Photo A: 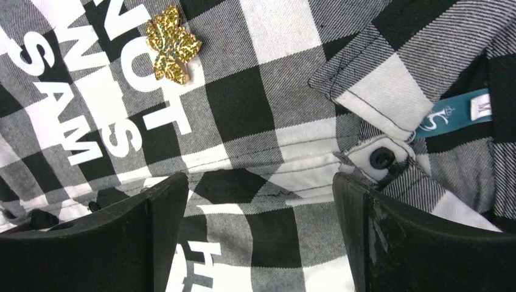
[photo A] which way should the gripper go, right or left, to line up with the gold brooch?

left

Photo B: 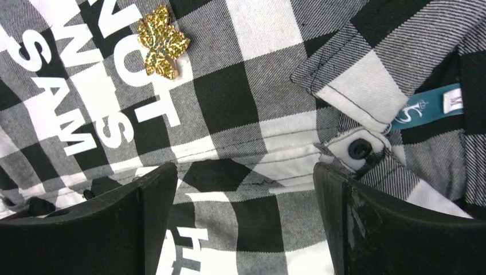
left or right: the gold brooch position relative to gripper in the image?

left

